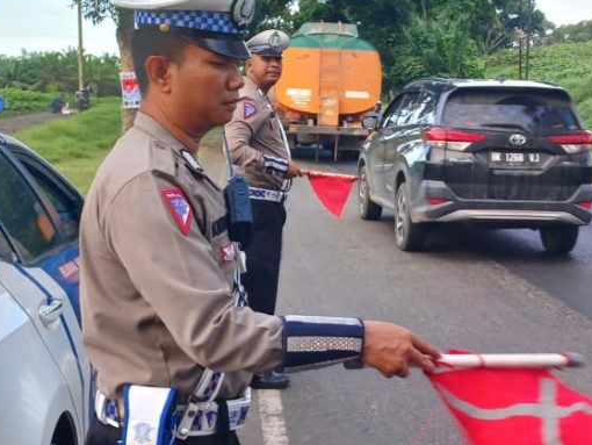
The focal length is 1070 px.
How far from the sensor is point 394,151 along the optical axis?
11.8 m

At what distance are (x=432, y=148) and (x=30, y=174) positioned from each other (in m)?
6.38

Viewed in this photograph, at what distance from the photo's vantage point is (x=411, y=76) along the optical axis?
3608cm

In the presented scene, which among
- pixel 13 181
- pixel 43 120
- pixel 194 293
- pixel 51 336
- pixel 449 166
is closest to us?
pixel 194 293

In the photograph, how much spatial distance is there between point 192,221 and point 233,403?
44 centimetres

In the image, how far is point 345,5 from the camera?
3699 cm

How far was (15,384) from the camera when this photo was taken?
9.75 feet

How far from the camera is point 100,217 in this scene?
227 centimetres

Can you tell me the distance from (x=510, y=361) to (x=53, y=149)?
80.4 feet

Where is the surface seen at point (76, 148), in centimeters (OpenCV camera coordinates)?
(-545, -186, 2685)

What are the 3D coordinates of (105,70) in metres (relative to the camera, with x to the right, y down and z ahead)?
(-13.17, -10.54, 74.28)

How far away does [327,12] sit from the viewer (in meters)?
36.9

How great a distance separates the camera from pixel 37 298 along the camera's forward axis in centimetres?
355

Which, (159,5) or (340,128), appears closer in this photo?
(159,5)

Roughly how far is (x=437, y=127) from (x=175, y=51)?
8.19 meters

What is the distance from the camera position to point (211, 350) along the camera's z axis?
2.12 metres

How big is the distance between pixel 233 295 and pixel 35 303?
1343 mm

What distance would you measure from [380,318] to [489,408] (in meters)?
5.45

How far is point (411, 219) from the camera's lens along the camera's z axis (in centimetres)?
1078

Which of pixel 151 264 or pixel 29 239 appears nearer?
pixel 151 264

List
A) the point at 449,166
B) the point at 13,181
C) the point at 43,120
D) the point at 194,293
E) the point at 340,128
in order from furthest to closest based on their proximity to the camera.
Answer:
the point at 43,120 > the point at 340,128 > the point at 449,166 > the point at 13,181 > the point at 194,293

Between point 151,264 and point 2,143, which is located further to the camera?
point 2,143

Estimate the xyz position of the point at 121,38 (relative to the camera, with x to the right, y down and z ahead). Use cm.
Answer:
(-390, -410, 2396)
